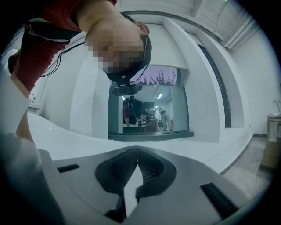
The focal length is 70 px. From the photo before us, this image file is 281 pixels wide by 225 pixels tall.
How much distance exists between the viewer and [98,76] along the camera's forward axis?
1.213 feet

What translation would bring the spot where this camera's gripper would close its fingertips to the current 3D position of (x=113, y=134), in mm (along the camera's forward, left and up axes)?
(492, 255, -159)

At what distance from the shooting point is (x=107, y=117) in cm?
51.8

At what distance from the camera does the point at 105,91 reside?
0.49 m

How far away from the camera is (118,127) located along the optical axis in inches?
30.93

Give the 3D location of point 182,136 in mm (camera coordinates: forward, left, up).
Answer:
(561, -412, -230)

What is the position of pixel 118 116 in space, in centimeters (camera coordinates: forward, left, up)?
(81.9, 27.2, -4.9)

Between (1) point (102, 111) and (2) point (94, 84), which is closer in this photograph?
(2) point (94, 84)

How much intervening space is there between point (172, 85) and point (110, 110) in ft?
3.02

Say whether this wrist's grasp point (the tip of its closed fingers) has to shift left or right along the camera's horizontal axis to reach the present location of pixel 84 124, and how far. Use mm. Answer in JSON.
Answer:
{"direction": "left", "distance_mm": 316}

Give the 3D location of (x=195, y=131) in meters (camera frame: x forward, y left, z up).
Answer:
(0.529, -0.543, -0.185)

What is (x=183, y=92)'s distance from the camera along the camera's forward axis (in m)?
0.71

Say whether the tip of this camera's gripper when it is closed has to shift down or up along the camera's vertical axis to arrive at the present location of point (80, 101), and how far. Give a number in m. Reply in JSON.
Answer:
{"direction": "up", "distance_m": 0.124}

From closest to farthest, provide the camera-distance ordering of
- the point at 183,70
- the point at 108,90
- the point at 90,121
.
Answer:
the point at 90,121 → the point at 108,90 → the point at 183,70

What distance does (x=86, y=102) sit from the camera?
333mm

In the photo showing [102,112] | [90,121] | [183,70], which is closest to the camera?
[90,121]

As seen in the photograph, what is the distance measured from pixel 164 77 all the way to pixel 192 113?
61.9 cm

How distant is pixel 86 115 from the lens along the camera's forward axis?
325mm

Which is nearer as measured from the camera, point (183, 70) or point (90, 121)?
point (90, 121)

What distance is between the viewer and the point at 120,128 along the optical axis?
82.7 cm

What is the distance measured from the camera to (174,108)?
3.020ft

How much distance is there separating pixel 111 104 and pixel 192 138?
96.4 cm

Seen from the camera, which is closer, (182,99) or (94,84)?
(94,84)

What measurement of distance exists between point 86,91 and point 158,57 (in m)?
0.70

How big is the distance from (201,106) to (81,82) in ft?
3.14

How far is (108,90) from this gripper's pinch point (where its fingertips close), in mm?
561

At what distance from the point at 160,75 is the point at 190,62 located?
43.8cm
